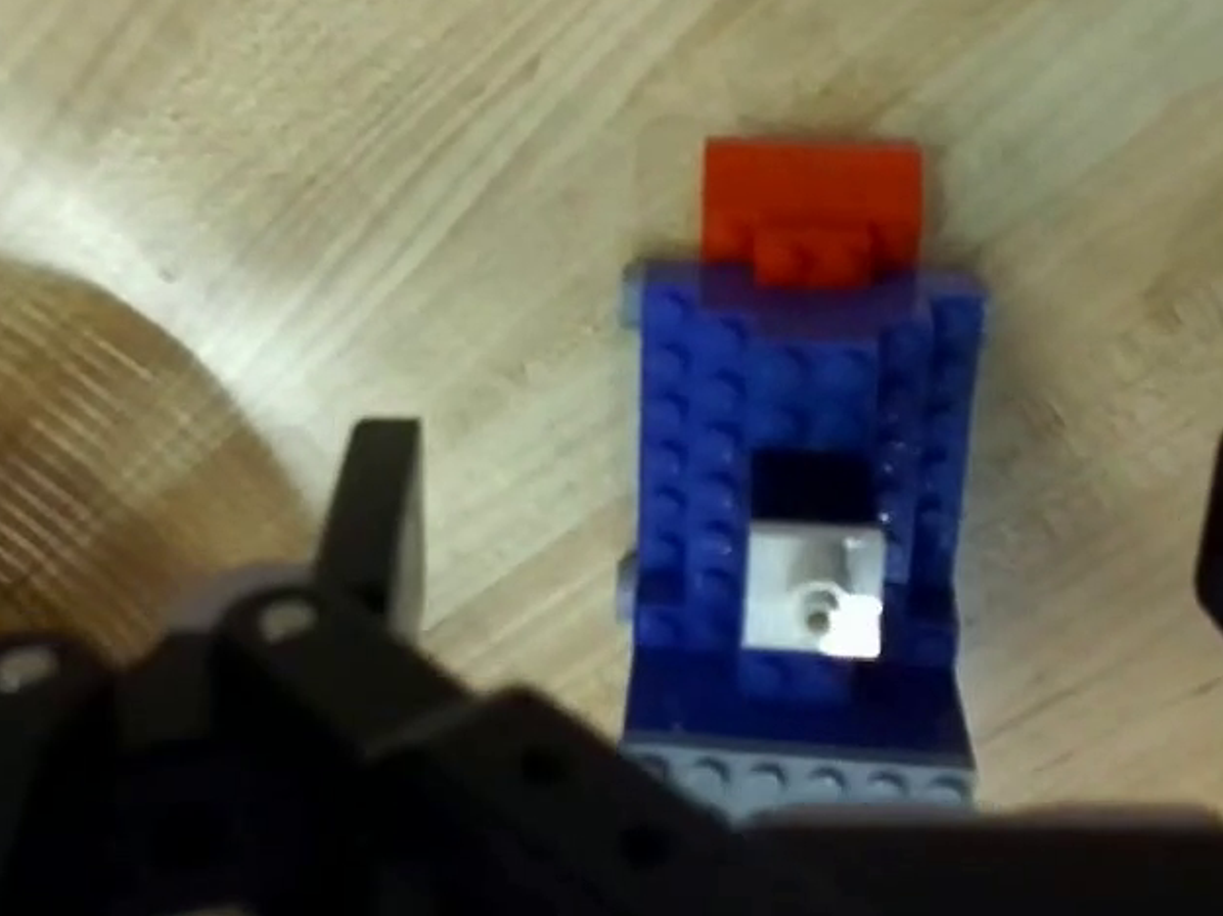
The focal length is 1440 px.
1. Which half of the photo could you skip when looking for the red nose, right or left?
left
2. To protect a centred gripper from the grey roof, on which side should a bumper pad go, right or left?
right
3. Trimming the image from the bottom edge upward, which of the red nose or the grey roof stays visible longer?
the red nose
